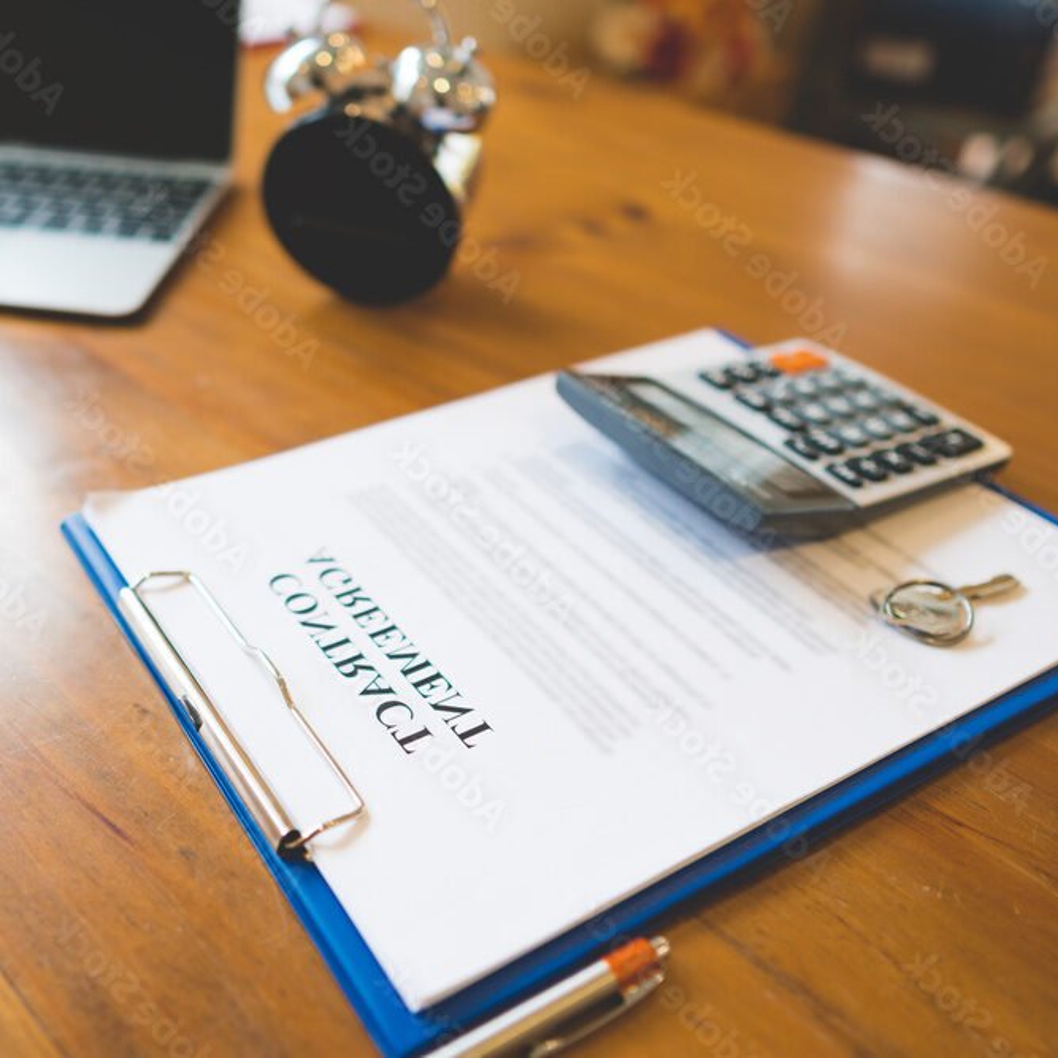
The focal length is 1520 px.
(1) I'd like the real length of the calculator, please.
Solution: 149 mm
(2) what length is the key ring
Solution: 43 mm
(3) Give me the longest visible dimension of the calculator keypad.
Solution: 95 mm
